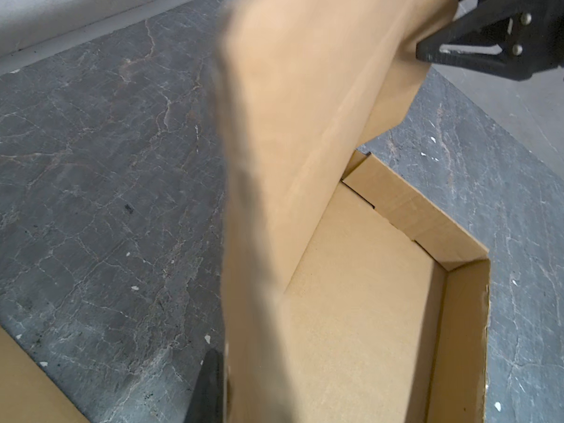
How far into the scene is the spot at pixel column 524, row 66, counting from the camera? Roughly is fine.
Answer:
261 millimetres
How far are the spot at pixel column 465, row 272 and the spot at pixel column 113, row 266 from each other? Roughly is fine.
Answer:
361 millimetres
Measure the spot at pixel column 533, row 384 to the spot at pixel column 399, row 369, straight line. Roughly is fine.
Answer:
179 millimetres
